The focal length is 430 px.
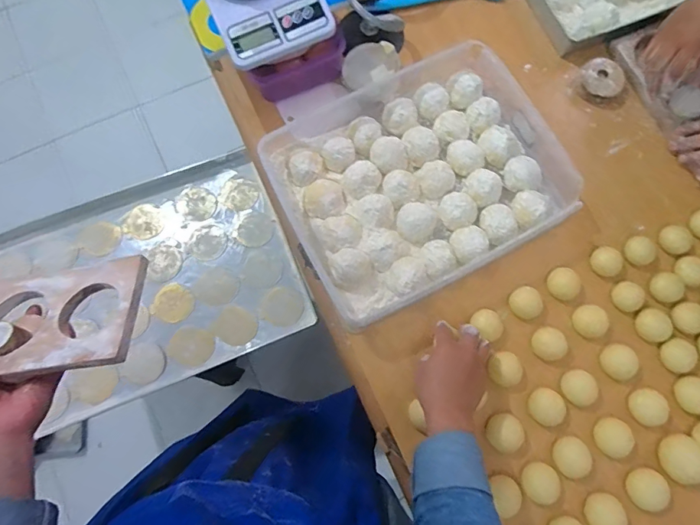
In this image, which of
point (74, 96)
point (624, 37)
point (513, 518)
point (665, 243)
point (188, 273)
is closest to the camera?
point (513, 518)

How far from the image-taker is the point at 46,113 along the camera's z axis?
1.768 metres

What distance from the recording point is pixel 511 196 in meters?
0.602

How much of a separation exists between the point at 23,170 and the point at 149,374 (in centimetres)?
121.5

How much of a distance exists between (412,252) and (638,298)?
304 mm

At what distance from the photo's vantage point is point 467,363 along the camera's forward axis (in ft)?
1.585

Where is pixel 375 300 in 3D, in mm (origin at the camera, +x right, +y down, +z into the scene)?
(35, 51, 578)

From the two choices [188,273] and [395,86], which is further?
[188,273]

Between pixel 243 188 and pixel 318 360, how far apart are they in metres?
0.576

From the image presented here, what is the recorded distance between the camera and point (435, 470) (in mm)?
412

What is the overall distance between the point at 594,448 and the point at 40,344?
62.8 centimetres

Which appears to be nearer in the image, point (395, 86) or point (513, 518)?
point (513, 518)

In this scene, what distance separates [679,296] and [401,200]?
0.394 meters

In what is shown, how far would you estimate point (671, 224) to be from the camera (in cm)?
58.5

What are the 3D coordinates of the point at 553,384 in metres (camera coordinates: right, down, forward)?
(0.268, 0.160, 0.549)

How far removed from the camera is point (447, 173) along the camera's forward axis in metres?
0.596

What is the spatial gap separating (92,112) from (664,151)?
2068mm

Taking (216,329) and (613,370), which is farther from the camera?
(216,329)

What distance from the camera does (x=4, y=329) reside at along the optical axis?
0.410m

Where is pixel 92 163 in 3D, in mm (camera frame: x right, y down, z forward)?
(-963, -373, 1659)

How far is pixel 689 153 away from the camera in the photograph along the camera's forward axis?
1.934 ft

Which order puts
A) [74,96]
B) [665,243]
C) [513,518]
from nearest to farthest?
[513,518] < [665,243] < [74,96]

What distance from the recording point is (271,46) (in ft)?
1.816
